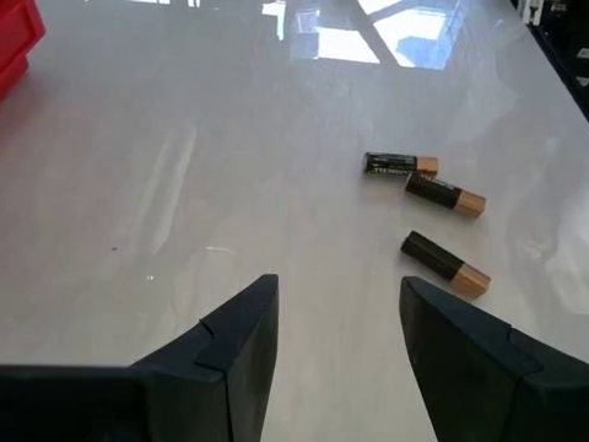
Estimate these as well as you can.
Give me the depth of the point at (49, 26).
=> 0.35m
Report the depth value at the point at (495, 64).
=> 0.38m
How far does the camera sit from the point at (165, 308)?
=> 0.19m
What distance is the point at (211, 96) from the camera at?
=> 0.31m
At what distance from the camera does the point at (446, 301) appear?
=> 0.09m
Determine whether the point at (131, 281) is located at a distance greater than 0.14m from the camera. True or false?
=> True
